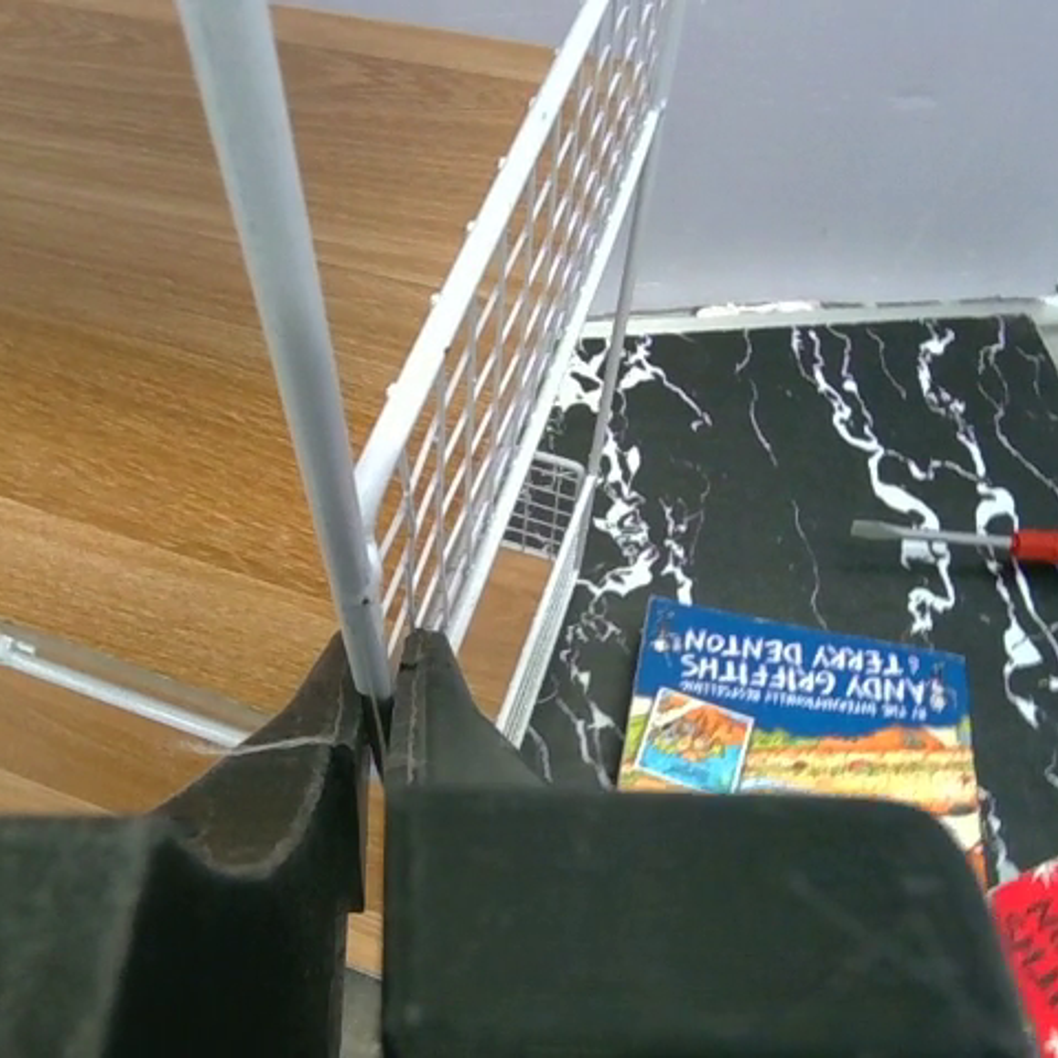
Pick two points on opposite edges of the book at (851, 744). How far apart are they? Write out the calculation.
Actual size: about 12.9 cm
Endpoints: (634, 701), (973, 769)
Size in the image = sqrt((973 - 634)^2 + (769 - 701)^2) = 346 px
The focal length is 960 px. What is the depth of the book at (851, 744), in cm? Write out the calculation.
Distance = focal length * actual size / size in the image = 960 * 12.9 / 346 = 35.8 cm
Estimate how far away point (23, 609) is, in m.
0.159
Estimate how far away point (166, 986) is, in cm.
3.7
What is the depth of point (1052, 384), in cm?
49.6
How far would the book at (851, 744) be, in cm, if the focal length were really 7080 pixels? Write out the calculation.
Distance = focal length * actual size / size in the image = 7080 * 12.9 / 346 = 264.0 cm
